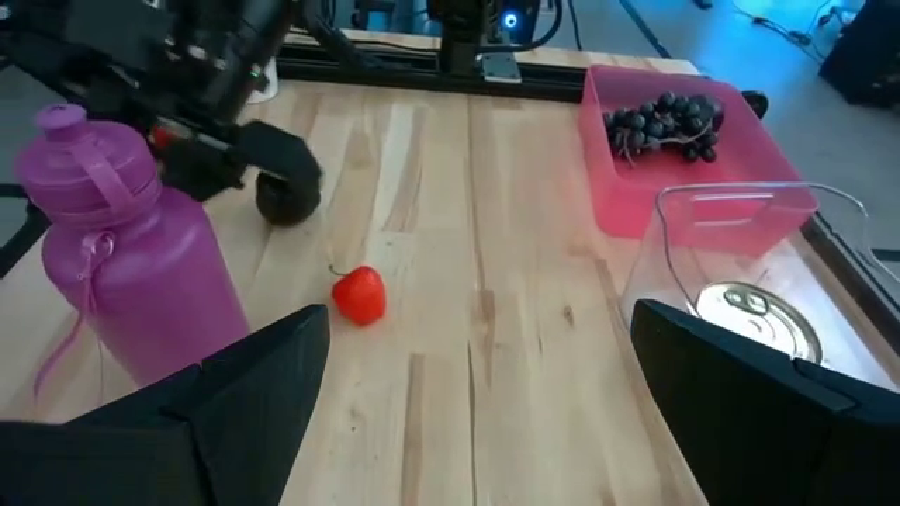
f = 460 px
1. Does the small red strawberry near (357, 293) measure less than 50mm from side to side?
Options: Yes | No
Yes
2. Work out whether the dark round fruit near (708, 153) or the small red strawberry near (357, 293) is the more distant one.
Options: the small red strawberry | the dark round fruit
the dark round fruit
